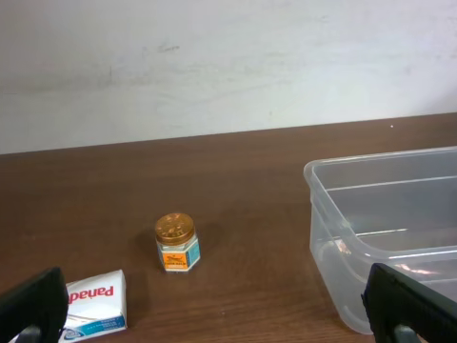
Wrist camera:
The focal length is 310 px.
Is the container at <413, 209> positioned to the left or right of the gripper in this frame?
Right, no doubt.
State the lateral offset of the jar with respect to the gripper tips.
Should be 1.7 in left.
Give the along-axis distance from the fingertip plane to the container at <413, 209>.
Close to 8.0 in.
